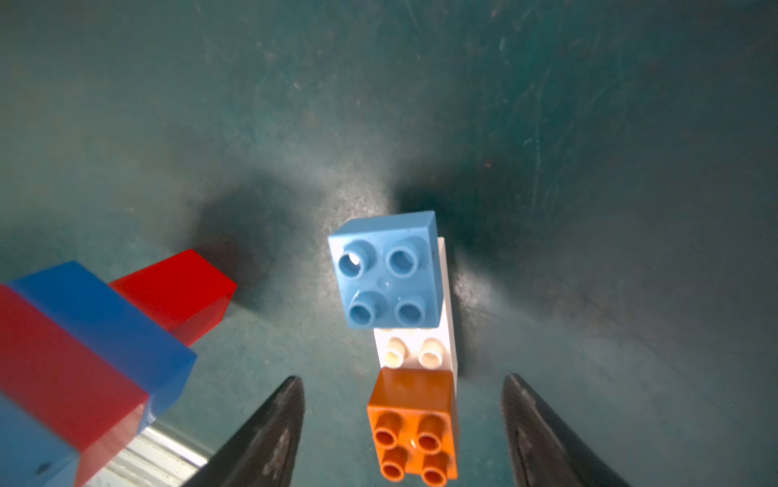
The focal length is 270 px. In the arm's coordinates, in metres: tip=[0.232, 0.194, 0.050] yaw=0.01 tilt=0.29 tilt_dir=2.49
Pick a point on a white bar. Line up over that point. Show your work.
White bar: pixel (415, 352)
Where the gripper would land: (403, 363)
Error right in the picture ≈ 0.005 m
Error up in the picture ≈ 0.004 m
Picture right, in the arm's axes = (cos(yaw), sin(yaw)) = (cos(0.01), sin(0.01)) = (1.000, 0.010)
Picture up, in the arm's axes = (-sin(yaw), cos(yaw)) = (-0.010, 1.000)
Move = error right × picture right + error up × picture up = 0.005 × (1.000, 0.010) + 0.004 × (-0.010, 1.000) = (0.005, 0.004) m
New position = tip + move = (0.232, 0.194) + (0.005, 0.004) = (0.237, 0.198) m
Distance to move = √(0.005² + 0.004²) = 0.006 m
Lined up to begin with (within 0.02 m)? 0.006 < 0.02, so yes
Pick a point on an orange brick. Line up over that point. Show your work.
Orange brick: pixel (414, 425)
Where the gripper would land: (403, 363)
Error right in the picture ≈ 0.007 m
Error up in the picture ≈ -0.013 m
Picture right, in the arm's axes = (cos(yaw), sin(yaw)) = (cos(0.01), sin(0.01)) = (1.000, 0.010)
Picture up, in the arm's axes = (-sin(yaw), cos(yaw)) = (-0.010, 1.000)
Move = error right × picture right + error up × picture up = 0.007 × (1.000, 0.010) + (-0.013) × (-0.010, 1.000) = (0.007, -0.013) m
New position = tip + move = (0.232, 0.194) + (0.007, -0.013) = (0.239, 0.181) m
Distance to move = √(0.007² + (-0.013)²) = 0.015 m
Lined up to begin with (within 0.02 m)? 0.015 < 0.02, so yes
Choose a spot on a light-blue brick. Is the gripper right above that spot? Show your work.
Light-blue brick: pixel (389, 270)
Where the gripper would land: (403, 363)
Error right in the picture ≈ -0.002 m
Error up in the picture ≈ 0.044 m
Picture right, in the arm's axes = (cos(yaw), sin(yaw)) = (cos(0.01), sin(0.01)) = (1.000, 0.010)
Picture up, in the arm's axes = (-sin(yaw), cos(yaw)) = (-0.010, 1.000)
Move = error right × picture right + error up × picture up = -0.002 × (1.000, 0.010) + 0.044 × (-0.010, 1.000) = (-0.002, 0.044) m
New position = tip + move = (0.232, 0.194) + (-0.002, 0.044) = (0.230, 0.238) m
Distance to move = √((-0.002)² + 0.044²) = 0.044 m
Lined up (within 0.02 m)? 0.044 ≥ 0.02, so no
